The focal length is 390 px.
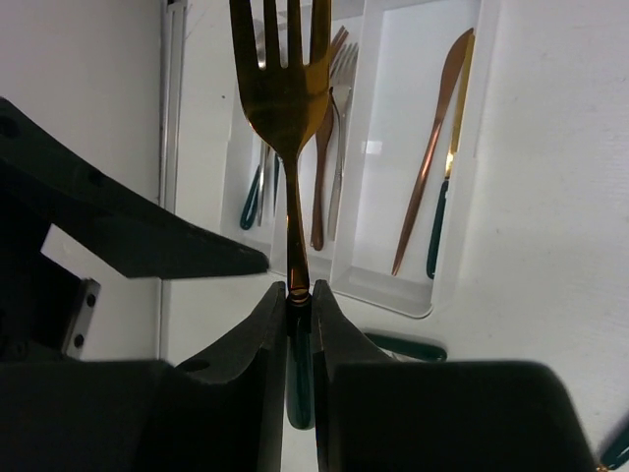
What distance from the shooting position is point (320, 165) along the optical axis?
400mm

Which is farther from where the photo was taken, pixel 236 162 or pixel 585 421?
pixel 236 162

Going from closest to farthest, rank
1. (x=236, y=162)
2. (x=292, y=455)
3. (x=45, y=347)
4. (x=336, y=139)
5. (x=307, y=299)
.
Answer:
(x=292, y=455) < (x=307, y=299) < (x=45, y=347) < (x=336, y=139) < (x=236, y=162)

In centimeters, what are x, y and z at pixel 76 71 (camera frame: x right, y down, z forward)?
(-36.2, -25.2, 57.9)

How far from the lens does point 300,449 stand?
0.065 metres

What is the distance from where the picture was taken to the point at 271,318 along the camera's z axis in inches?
4.03

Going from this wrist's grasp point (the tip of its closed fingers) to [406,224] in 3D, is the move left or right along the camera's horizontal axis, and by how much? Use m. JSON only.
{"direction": "right", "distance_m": 0.085}

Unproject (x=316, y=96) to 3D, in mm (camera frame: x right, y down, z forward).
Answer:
(0, -43, 117)

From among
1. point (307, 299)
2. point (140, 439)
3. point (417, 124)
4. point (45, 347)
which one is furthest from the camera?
point (417, 124)

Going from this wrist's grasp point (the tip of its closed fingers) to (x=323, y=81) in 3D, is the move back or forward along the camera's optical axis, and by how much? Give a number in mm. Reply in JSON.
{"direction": "back", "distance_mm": 32}

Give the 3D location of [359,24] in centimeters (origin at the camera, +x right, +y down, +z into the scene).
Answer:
(4.1, -20.6, 36.9)

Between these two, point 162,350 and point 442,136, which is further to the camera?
point 162,350

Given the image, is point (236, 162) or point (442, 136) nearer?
point (442, 136)

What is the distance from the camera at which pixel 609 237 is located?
0.263 m

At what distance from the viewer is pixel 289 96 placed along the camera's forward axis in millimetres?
115

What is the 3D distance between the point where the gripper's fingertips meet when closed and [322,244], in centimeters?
25.8

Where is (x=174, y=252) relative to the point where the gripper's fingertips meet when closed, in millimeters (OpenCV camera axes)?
(-60, -13, 29)

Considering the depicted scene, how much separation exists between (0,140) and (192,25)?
1.606 ft

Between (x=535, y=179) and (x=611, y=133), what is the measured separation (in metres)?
0.054

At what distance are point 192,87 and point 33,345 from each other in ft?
1.555

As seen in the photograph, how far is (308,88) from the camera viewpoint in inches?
4.52

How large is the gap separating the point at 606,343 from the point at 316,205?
0.879 feet

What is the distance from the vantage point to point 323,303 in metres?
0.115

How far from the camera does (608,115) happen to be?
0.260 metres

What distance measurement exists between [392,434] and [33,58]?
2.285 feet

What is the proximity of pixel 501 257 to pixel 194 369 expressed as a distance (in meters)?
0.291

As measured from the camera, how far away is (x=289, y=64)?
112 mm
